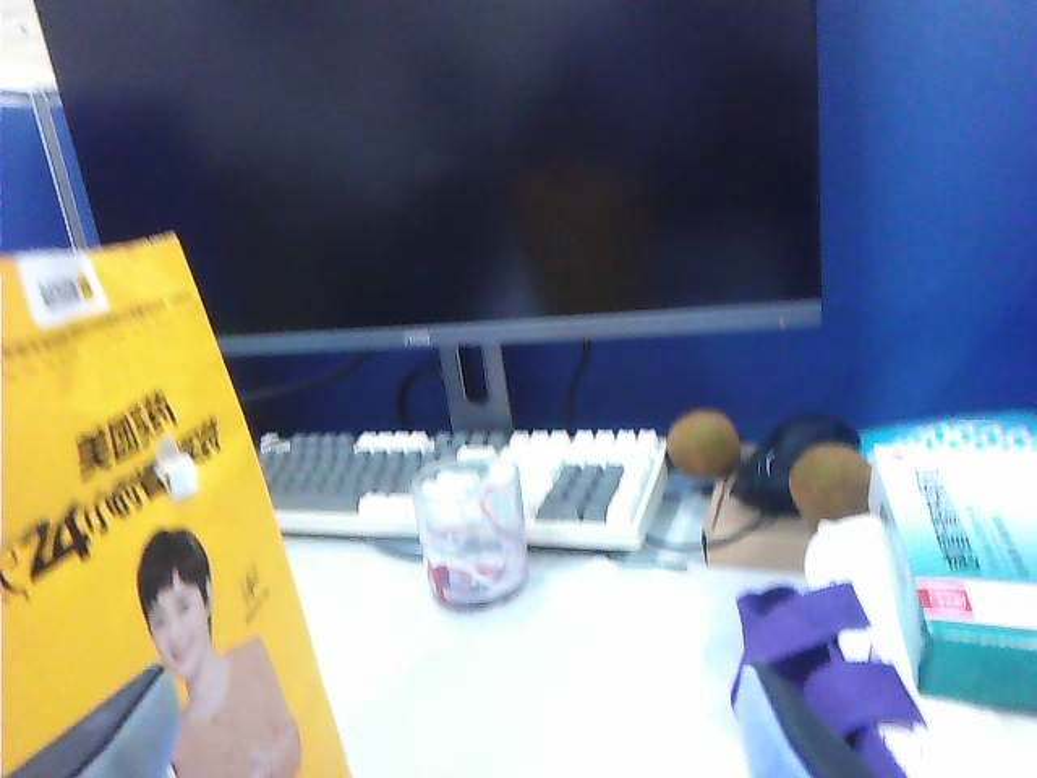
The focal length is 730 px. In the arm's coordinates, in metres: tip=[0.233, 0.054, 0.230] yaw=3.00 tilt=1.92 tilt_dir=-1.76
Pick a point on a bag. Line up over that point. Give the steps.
Bag: pixel (140, 521)
Going straight down, the gripper lands: below the picture
Error right in the picture ≈ -0.112 m
Error up in the picture ≈ 0.121 m
Picture right, in the arm's axes = (cos(yaw), sin(yaw)) = (cos(3.00), sin(3.00)) = (-0.990, 0.141)
Picture up, in the arm's axes = (-sin(yaw), cos(yaw)) = (-0.141, -0.990)
Move = error right × picture right + error up × picture up = -0.112 × (-0.990, 0.141) + 0.121 × (-0.141, -0.990) = (0.094, -0.136) m
Target = tip + move = (0.233, 0.054) + (0.094, -0.136) = (0.327, -0.082) m
Length of the move = √(0.094² + (-0.136)²) = 0.165 m
Lined up before the move (within 0.02 m)? 0.165 ≥ 0.02, so no
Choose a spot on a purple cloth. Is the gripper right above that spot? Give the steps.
Purple cloth: pixel (817, 658)
Going straight down, the gripper lands: below the picture
Error right in the picture ≈ 0.126 m
Error up in the picture ≈ 0.243 m
Picture right, in the arm's axes = (cos(yaw), sin(yaw)) = (cos(3.00), sin(3.00)) = (-0.990, 0.141)
Picture up, in the arm's axes = (-sin(yaw), cos(yaw)) = (-0.141, -0.990)
Move = error right × picture right + error up × picture up = 0.126 × (-0.990, 0.141) + 0.243 × (-0.141, -0.990) = (-0.159, -0.223) m
Target = tip + move = (0.233, 0.054) + (-0.159, -0.223) = (0.074, -0.169) m
Length of the move = √((-0.159)² + (-0.223)²) = 0.274 m
Lined up (within 0.02 m)? 0.274 ≥ 0.02, so no
